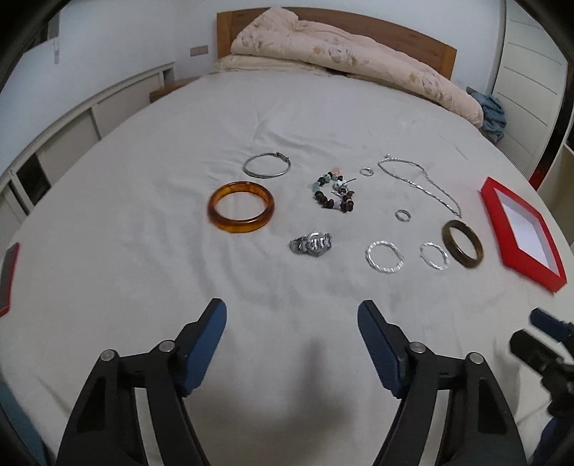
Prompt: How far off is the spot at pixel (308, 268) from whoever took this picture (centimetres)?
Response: 20.0 centimetres

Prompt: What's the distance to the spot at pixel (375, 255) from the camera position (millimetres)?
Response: 213 millimetres

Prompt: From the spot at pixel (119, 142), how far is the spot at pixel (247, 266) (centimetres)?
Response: 53.7 centimetres

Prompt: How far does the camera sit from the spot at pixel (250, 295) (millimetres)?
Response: 180 millimetres

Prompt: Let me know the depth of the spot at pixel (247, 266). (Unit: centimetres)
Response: 19.8 centimetres

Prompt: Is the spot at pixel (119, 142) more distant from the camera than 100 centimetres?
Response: No

